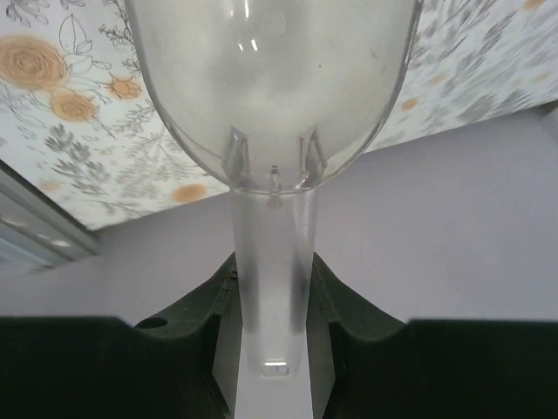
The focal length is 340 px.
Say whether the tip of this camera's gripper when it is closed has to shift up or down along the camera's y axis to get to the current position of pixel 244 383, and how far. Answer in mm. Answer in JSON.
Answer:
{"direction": "down", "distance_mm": 177}

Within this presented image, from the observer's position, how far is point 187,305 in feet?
0.282

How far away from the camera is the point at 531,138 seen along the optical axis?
557 mm

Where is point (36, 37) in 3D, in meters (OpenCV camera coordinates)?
(-0.138, -0.100, 0.192)

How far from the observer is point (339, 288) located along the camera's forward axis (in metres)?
0.099

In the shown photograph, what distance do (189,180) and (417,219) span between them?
31.7cm

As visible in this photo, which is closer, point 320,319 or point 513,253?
point 320,319

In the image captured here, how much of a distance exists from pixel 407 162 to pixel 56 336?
0.541 metres

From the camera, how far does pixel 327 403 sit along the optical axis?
0.230 ft

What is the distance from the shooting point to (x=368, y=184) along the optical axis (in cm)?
50.1

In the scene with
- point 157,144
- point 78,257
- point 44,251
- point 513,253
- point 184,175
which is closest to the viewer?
point 157,144

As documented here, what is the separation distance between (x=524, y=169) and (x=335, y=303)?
58.5 cm

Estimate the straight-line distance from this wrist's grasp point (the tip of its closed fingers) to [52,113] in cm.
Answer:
20.5

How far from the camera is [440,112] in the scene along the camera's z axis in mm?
435

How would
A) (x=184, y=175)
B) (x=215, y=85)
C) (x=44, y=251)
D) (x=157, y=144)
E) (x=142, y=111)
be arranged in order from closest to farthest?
(x=215, y=85) < (x=142, y=111) < (x=157, y=144) < (x=184, y=175) < (x=44, y=251)

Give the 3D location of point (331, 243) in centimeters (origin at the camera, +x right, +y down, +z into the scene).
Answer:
(7.1, 4.0, 46.4)

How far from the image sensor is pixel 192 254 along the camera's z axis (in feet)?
1.475

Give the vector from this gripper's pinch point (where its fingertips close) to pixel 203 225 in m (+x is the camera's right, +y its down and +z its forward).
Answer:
(-0.101, -0.003, 0.315)

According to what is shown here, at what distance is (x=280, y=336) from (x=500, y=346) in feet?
0.322

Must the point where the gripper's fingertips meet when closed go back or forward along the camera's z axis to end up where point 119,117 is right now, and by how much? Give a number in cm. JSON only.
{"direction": "forward", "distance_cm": 11.6}

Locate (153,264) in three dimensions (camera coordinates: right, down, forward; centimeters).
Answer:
(-16.4, 6.7, 44.3)

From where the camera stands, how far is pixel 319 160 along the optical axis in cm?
9.1

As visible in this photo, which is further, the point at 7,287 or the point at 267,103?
the point at 7,287

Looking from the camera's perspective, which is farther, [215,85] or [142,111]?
[142,111]

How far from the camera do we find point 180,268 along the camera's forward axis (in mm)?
442

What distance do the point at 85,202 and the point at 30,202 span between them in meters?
0.046

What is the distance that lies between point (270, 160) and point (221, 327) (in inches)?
1.70
